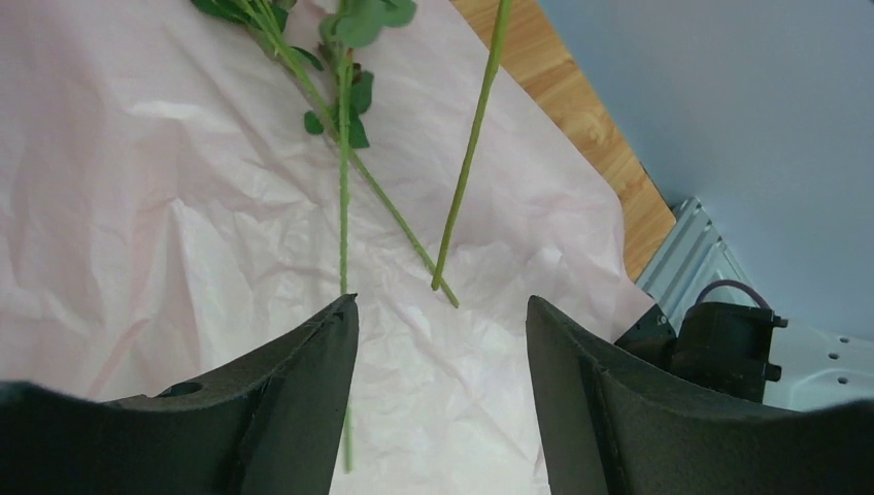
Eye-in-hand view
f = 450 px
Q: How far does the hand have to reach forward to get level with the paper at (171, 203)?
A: 11.5 cm
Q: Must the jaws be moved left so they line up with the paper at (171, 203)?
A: yes
